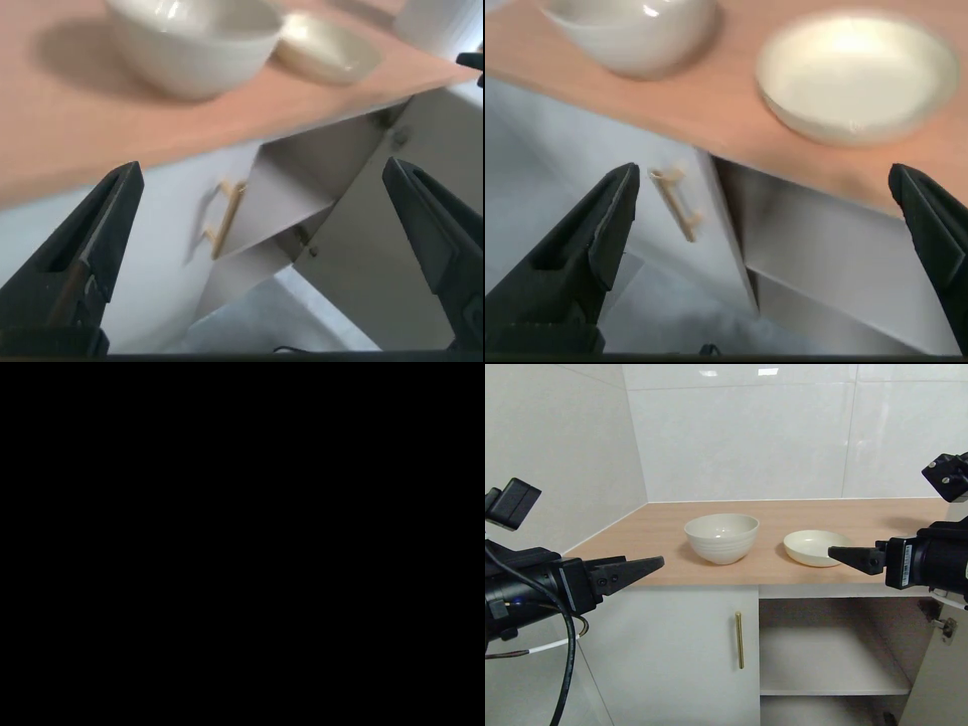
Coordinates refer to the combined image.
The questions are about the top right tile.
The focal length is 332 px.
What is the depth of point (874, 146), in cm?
22.3
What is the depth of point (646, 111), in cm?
30.1
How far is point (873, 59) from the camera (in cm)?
28.3
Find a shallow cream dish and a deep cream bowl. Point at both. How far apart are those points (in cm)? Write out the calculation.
Shallow cream dish: pixel (854, 69), depth ≈ 28.1 cm
Deep cream bowl: pixel (632, 29), depth ≈ 25.4 cm
Offset across the image ≈ 18.2 cm
Depth offset = 28.1 − 25.4 = 2.7 cm
Distance = √(offset across the image² + depth offset²) = √(18.2² + 2.7²) = 18.4 cm
